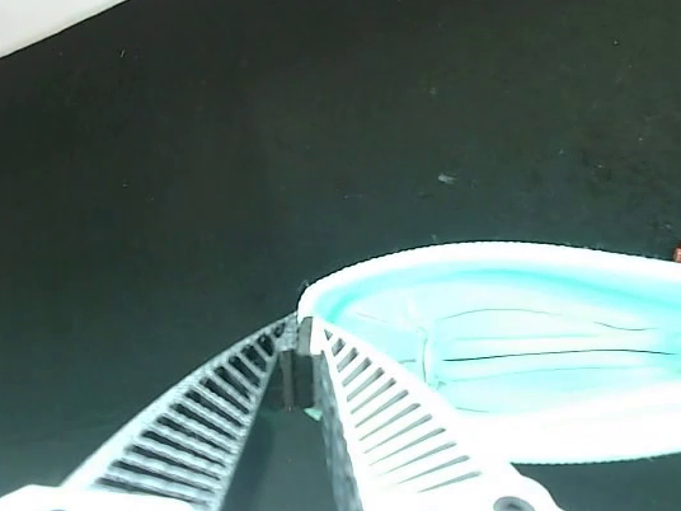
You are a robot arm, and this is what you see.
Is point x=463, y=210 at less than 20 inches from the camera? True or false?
True
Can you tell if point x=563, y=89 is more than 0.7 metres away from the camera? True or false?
False
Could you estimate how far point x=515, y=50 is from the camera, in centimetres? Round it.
30 centimetres
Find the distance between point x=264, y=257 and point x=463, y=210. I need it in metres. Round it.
0.11 metres
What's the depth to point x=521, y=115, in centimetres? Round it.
30 centimetres
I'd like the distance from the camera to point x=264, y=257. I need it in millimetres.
329 millimetres
